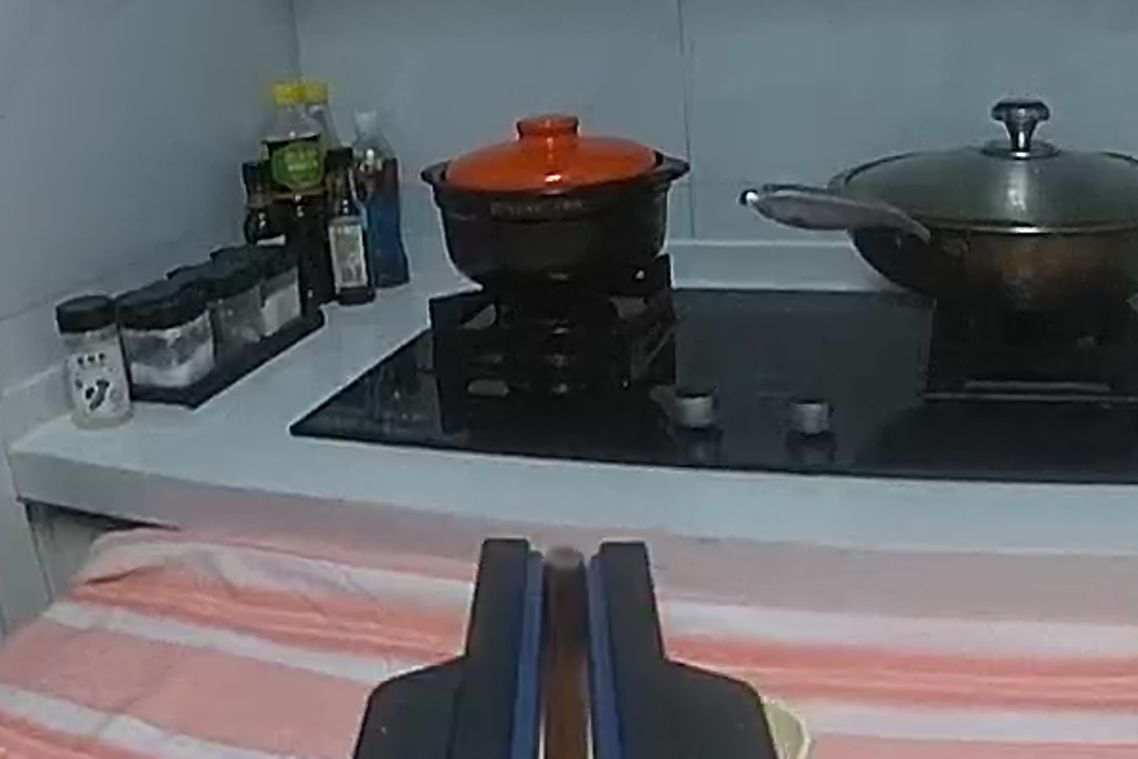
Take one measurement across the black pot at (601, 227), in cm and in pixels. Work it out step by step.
Physical span: about 20.0 cm
Edges: (443, 229), (666, 221)
Span in pixels = sqrt((666 - 443)^2 + (229 - 221)^2) = 223 px
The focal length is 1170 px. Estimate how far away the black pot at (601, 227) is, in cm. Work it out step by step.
Distance = focal length * physical span / span in pixels = 1170 * 20.0 / 223 = 104.9 cm
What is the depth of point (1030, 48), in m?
1.146
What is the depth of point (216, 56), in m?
1.259
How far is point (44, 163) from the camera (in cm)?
100.8
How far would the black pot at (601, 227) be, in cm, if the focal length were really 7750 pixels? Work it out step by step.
Distance = focal length * physical span / span in pixels = 7750 * 20.0 / 223 = 695.1 cm
